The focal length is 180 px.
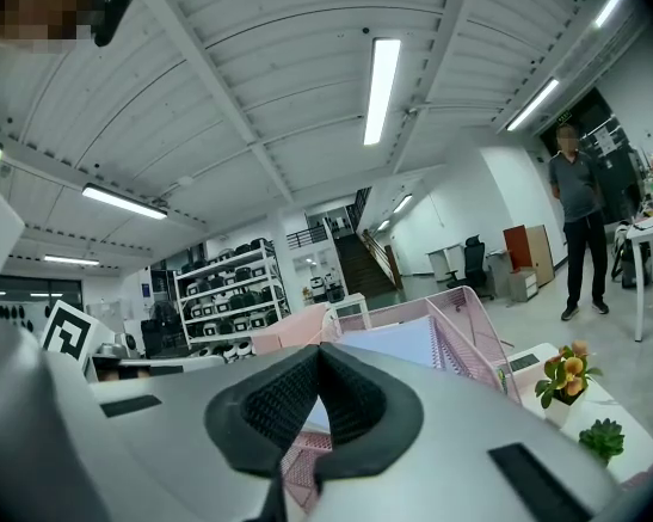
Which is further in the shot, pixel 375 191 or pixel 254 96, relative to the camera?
pixel 375 191

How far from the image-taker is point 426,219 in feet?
14.091

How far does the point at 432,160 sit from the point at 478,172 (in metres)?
1.060

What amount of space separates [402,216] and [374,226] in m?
0.969

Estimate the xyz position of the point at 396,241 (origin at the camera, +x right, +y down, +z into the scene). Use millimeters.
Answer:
(2521, -673, 6207)

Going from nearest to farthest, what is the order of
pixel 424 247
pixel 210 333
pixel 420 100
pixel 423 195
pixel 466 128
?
1. pixel 420 100
2. pixel 466 128
3. pixel 210 333
4. pixel 423 195
5. pixel 424 247

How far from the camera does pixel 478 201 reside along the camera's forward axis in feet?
8.487

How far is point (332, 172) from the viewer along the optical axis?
2993mm

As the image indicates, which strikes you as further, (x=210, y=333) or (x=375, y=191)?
(x=375, y=191)

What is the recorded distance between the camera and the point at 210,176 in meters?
2.114

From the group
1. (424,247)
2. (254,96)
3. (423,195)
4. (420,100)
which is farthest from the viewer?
(424,247)

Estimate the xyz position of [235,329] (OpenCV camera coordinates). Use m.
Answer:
(-1.638, 1.249, 2.968)

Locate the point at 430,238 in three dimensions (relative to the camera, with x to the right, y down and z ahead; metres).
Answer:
(2.755, -0.585, 4.401)

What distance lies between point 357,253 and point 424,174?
274.3 centimetres

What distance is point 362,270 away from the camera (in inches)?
200.04

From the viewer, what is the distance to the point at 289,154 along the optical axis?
2250 millimetres

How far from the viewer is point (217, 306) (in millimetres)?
2999

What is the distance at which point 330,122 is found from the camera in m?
1.790

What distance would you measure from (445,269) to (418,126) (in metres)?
3.086

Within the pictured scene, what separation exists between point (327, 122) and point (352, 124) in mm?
393

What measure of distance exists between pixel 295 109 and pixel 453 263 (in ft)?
13.062

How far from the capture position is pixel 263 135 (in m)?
1.781

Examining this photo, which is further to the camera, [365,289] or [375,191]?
[365,289]
